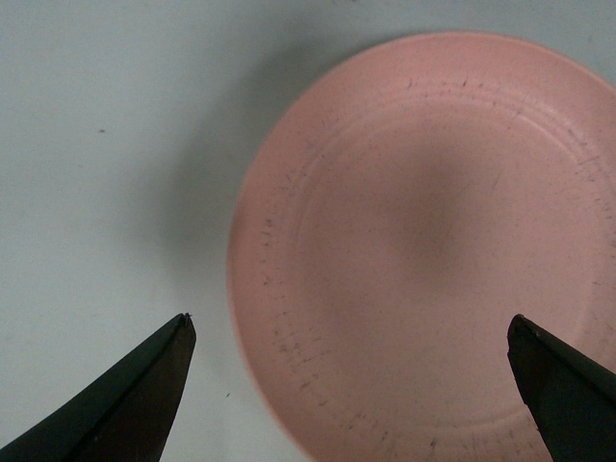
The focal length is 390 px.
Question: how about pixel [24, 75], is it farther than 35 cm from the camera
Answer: nope

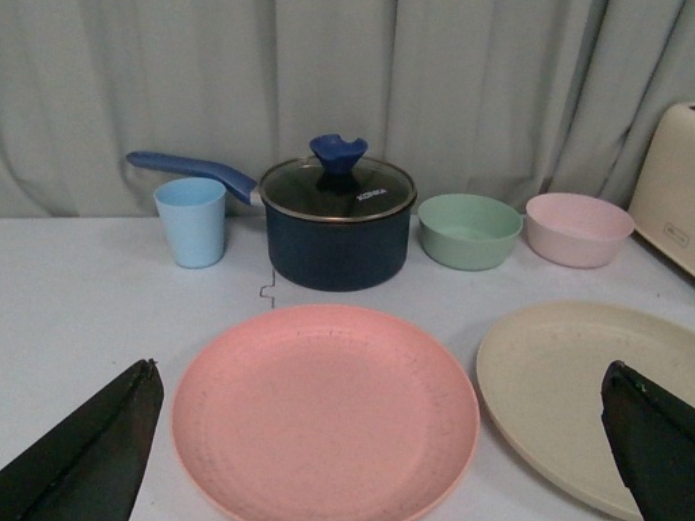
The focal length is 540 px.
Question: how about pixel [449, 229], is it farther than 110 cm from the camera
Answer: nope

